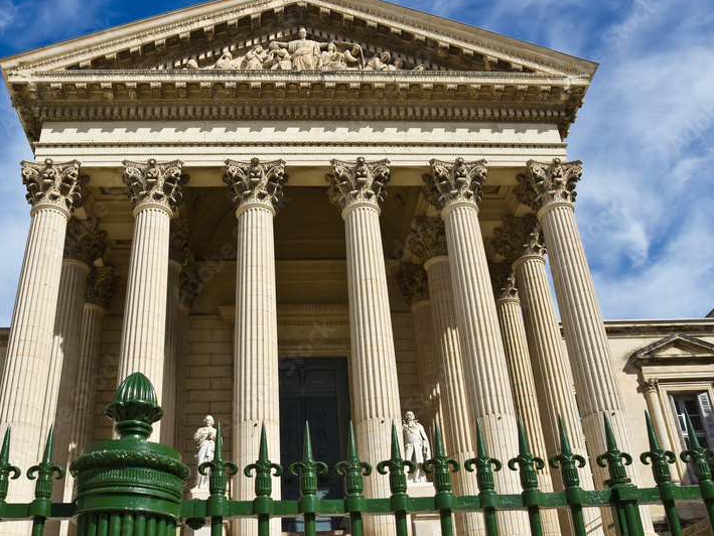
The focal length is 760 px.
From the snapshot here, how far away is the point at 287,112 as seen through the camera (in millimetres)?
19797

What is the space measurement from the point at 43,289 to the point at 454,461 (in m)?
14.9

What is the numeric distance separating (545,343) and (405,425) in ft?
17.8

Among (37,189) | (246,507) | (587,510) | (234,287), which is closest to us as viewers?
(246,507)

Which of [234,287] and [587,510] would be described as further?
[234,287]

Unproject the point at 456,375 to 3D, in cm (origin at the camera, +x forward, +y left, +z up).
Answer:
(2026, -263, -284)

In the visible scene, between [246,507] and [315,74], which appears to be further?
[315,74]

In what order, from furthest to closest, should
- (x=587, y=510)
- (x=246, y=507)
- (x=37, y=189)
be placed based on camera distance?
(x=37, y=189) → (x=587, y=510) → (x=246, y=507)

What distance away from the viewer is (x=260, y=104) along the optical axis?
64.6 ft

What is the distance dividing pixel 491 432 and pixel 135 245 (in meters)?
9.28

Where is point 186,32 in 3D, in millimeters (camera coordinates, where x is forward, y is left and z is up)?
(20050, 4597, 6354)

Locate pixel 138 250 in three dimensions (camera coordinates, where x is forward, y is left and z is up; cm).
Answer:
(1782, 522, 42)

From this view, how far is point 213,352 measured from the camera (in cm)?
2380

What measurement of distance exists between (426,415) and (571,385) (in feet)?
13.8

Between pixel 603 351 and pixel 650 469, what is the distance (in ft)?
11.8

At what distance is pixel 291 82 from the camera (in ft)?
63.8

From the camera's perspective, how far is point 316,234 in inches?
1005

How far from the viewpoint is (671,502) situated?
4202mm

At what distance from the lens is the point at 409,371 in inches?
923

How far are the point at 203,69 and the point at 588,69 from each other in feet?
33.8

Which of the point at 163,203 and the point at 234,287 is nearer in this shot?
the point at 163,203

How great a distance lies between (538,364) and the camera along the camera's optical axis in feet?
69.5

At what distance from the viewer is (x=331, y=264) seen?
25.1 m
